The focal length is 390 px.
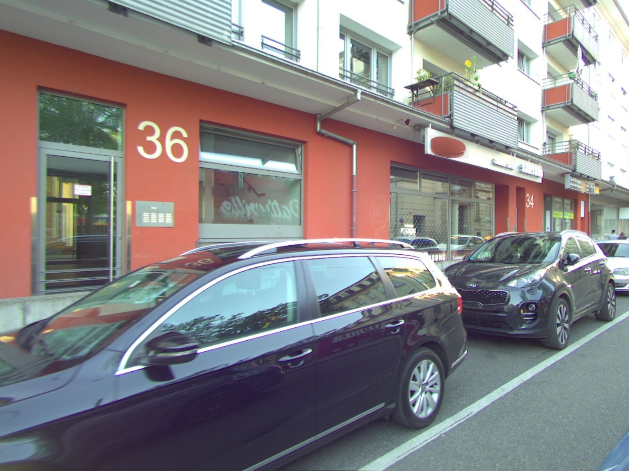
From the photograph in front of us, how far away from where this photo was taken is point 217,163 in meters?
7.21

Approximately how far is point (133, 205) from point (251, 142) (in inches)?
109

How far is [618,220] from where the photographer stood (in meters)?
27.2

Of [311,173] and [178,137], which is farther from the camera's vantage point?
[311,173]

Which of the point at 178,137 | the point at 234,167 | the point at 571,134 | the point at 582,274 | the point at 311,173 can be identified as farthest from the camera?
the point at 571,134

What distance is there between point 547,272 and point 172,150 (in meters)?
6.01

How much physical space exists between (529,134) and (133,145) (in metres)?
16.7

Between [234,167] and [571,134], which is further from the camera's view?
[571,134]

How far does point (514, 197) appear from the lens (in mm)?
15131

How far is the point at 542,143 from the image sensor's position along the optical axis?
16899 millimetres

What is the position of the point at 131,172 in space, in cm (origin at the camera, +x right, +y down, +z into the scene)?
(-282, -94, 614)

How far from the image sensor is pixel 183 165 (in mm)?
6662

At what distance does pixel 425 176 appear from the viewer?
13524mm

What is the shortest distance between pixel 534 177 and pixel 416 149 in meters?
5.60

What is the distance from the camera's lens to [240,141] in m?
7.81

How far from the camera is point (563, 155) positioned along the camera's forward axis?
16354 millimetres

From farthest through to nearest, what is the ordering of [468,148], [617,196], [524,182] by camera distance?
[617,196], [524,182], [468,148]

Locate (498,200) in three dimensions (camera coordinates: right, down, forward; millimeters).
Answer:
(7384, -1363, 15297)

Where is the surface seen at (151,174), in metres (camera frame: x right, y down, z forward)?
(-2.59, -0.95, 6.33)

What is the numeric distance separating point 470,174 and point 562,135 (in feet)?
32.6

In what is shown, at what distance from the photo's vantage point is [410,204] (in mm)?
37794

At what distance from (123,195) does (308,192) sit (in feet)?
12.0
